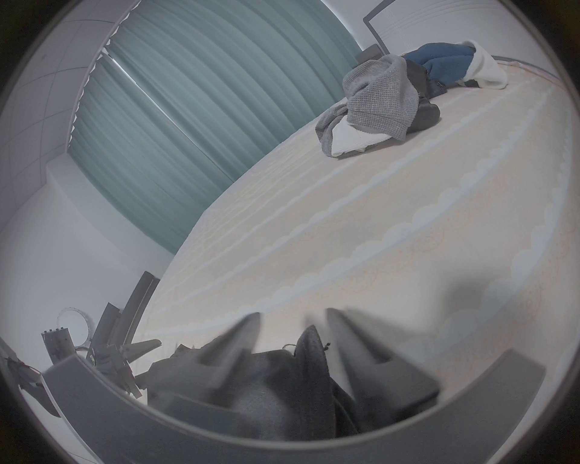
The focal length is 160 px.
How far off is the surface at (171, 196) from whoever took this picture (inches)? No need to be exact. Say it as you would aloud.
Sixty inches

Relative to the camera, is the surface at (412, 328) farther off than the surface at (300, 212)?
No

Which sits in front relative to the camera, the surface at (146, 232) or the surface at (309, 200)?
The surface at (309, 200)

What is the true 3D distance from the surface at (146, 232) to the surface at (412, 328) (inches)? No need to be exact. Say it as you would aloud.
One hundred ten inches

If you measured from the camera, would the surface at (337, 138) or the surface at (291, 100) be closer?
The surface at (337, 138)

Could you work out the distance between the surface at (171, 196) and the surface at (291, 100) (inches)? No need to be exact. Say it as you would aloud.
Sixty-three inches

